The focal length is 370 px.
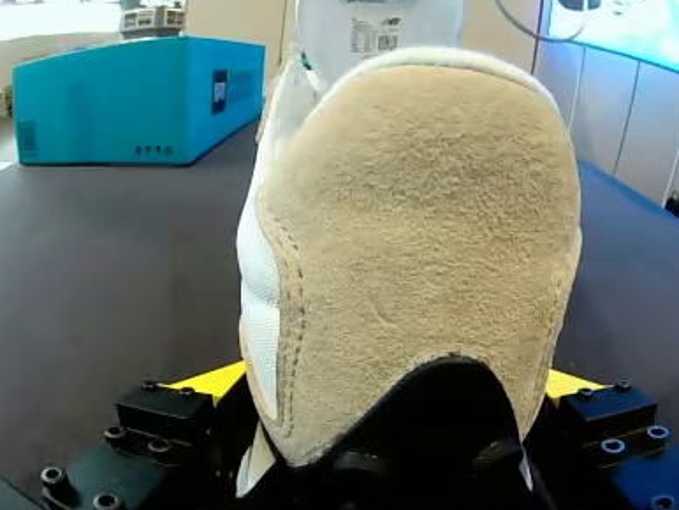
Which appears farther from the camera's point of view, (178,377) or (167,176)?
(167,176)

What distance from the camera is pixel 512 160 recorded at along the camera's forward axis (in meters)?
0.056

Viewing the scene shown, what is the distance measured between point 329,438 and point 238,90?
544 millimetres

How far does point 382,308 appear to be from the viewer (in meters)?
0.062

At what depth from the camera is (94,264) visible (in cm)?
20.4

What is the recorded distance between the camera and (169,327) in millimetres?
166

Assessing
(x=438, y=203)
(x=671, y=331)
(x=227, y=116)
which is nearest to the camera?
(x=438, y=203)

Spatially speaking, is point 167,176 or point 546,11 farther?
point 546,11

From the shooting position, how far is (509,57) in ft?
5.846

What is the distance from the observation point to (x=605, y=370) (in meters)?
0.146

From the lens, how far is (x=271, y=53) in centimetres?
218.9

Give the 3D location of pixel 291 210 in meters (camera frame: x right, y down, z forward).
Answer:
(-0.009, -0.008, 0.064)

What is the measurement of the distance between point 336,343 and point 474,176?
1.45 inches

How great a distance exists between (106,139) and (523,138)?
0.446 m

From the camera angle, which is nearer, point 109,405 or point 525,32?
point 109,405

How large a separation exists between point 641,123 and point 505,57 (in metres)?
1.097

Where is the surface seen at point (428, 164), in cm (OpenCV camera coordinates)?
(1.4, -1.4, 5.7)

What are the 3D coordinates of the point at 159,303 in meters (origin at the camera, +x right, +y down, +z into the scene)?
(-0.096, 0.027, 0.181)

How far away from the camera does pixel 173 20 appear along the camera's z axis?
332.4cm

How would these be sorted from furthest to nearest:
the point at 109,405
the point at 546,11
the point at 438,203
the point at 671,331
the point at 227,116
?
the point at 546,11
the point at 227,116
the point at 671,331
the point at 109,405
the point at 438,203

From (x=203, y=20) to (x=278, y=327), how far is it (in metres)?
2.848

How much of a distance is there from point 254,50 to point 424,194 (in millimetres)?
610

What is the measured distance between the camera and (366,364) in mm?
63
